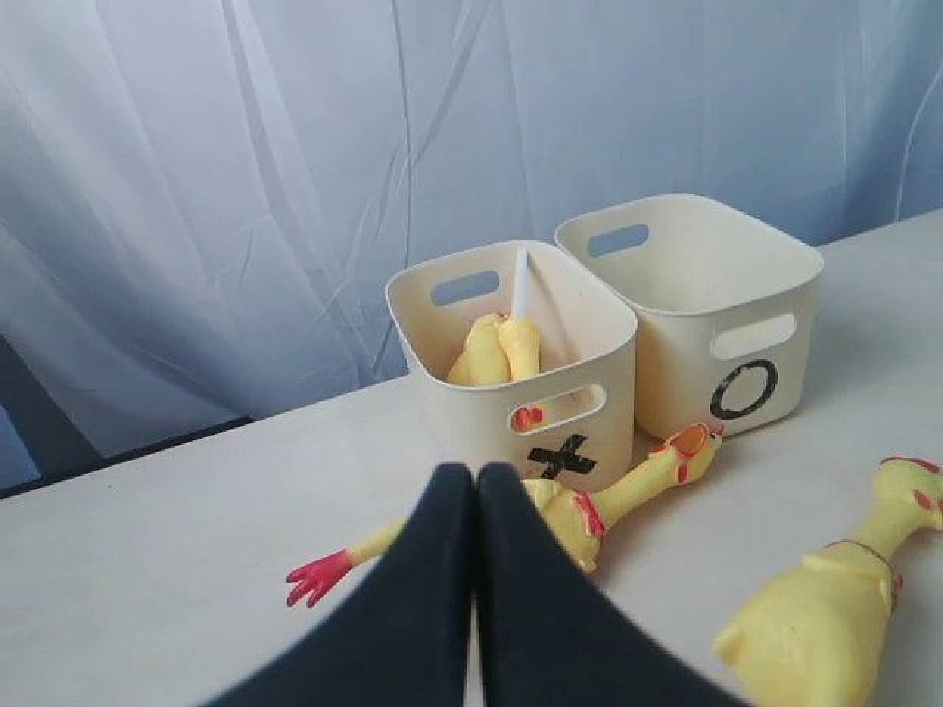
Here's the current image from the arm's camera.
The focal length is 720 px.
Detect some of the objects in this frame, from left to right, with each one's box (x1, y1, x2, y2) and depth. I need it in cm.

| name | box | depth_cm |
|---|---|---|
| yellow rubber chicken | [287, 424, 722, 607] | 53.3 |
| white plastic bin | [386, 242, 638, 492] | 56.0 |
| white plastic bin | [555, 194, 824, 437] | 78.2 |
| yellow rubber chicken | [713, 457, 943, 707] | 39.0 |

